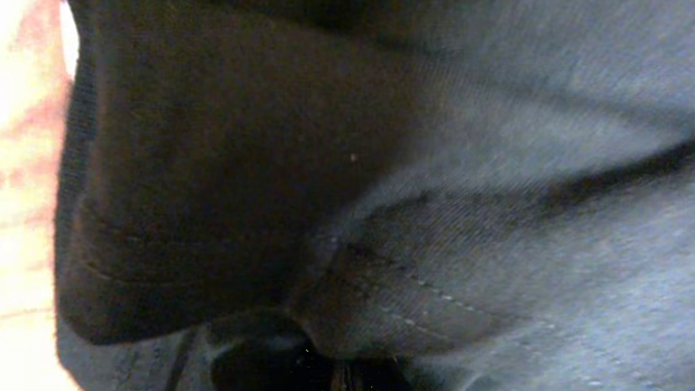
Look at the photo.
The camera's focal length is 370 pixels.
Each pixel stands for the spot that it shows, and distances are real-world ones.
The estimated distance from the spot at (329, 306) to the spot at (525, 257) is two inches.
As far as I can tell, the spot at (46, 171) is three inches from the camera.
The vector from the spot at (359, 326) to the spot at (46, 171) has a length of three inches.
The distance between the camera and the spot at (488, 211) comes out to three inches.
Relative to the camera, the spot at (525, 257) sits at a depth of three inches.
